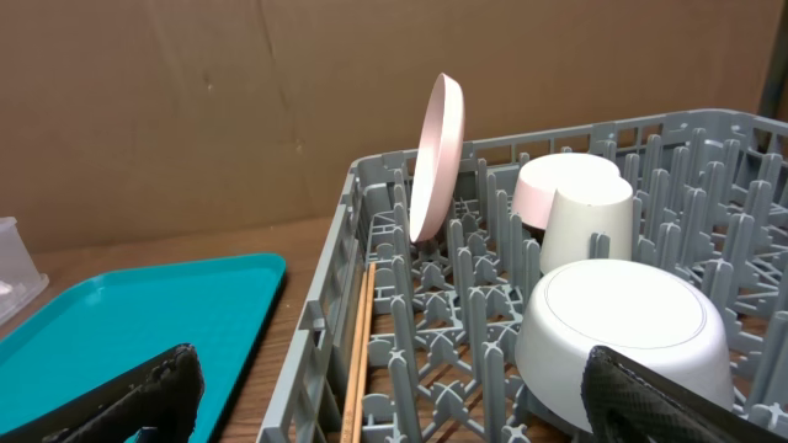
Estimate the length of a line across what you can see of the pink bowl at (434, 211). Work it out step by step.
True span ≈ 15.7 cm
Opposite edges: (423, 240), (453, 80)
Span in pixels = √((453 - 423)² + (240 - 80)²) = 163 px
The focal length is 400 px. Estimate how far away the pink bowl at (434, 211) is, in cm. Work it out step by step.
Depth = focal length × true span / span in pixels = 400 × 15.7 / 163 = 38.5 cm
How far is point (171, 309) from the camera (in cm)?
46.5
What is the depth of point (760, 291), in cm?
33.2
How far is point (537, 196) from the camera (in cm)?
40.1
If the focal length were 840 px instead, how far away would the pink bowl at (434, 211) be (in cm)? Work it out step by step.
Depth = focal length × true span / span in pixels = 840 × 15.7 / 163 = 80.9 cm
